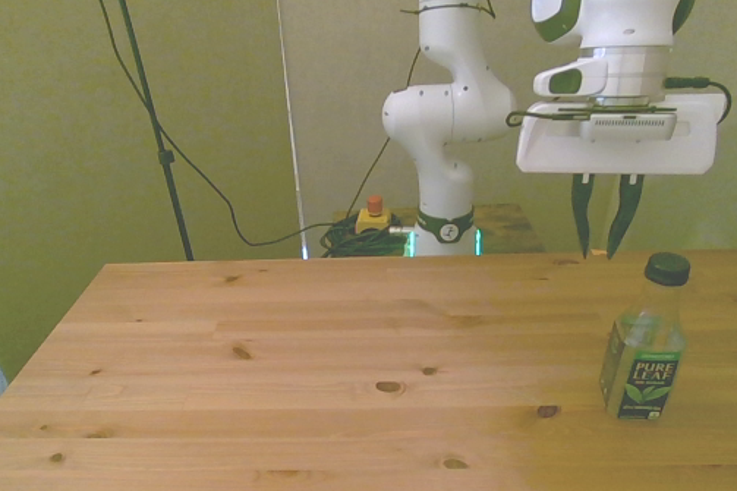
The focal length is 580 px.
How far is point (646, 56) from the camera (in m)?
0.55
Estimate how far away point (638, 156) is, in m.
0.61
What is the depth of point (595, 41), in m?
0.57
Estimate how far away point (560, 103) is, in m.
0.60
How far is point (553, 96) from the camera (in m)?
0.59
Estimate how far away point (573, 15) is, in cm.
59.4
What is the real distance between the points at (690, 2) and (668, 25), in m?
0.12
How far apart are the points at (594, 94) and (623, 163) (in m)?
0.08
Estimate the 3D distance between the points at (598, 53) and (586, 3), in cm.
5.5
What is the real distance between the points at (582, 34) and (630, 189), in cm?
17.0
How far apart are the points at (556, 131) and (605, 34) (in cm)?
10.0
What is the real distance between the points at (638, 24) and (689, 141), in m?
0.13
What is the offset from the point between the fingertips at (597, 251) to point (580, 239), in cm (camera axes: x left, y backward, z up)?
2.3, 1.2, 1.2
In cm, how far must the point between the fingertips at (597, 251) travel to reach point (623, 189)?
7.6
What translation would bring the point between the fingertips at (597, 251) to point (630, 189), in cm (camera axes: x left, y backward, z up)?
-1.9, 4.2, 6.3
